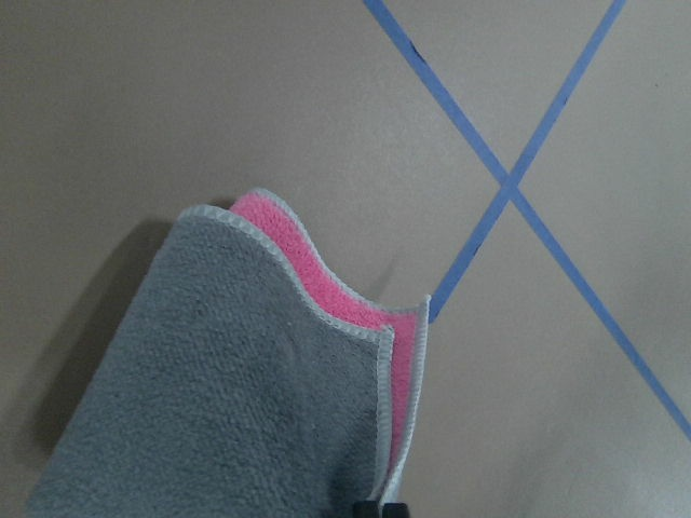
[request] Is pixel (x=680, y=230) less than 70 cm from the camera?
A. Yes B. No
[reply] A
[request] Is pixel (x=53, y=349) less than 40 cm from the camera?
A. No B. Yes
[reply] B
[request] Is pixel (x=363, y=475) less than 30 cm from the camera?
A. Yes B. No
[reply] A
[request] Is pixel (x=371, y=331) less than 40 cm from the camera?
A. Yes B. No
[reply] A
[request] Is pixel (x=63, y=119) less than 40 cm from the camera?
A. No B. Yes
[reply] B
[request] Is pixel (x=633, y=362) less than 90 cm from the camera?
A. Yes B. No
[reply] A
